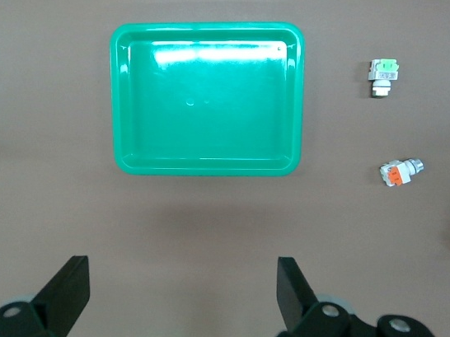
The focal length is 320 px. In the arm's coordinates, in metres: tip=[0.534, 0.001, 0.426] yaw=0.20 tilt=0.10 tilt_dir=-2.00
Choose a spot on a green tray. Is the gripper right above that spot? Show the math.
Green tray: at (208, 94)
Spot straight below the gripper: (212, 138)
Gap right in the image ≈ -0.006 m
Gap up in the image ≈ 0.081 m
Image right, in the arm's axes = (cos(yaw), sin(yaw)) = (cos(0.20), sin(0.20)) = (0.980, 0.199)
Image up, in the arm's axes = (-sin(yaw), cos(yaw)) = (-0.199, 0.980)
Move = gap right × image right + gap up × image up = -0.006 × (0.980, 0.199) + 0.081 × (-0.199, 0.980) = (-0.022, 0.078) m
Goal = tip + move = (0.534, 0.001) + (-0.022, 0.078) = (0.512, 0.079) m
Distance to move = √((-0.022)² + 0.078²) = 0.081 m
Lined up (within 0.02 m)? 0.081 ≥ 0.02, so no
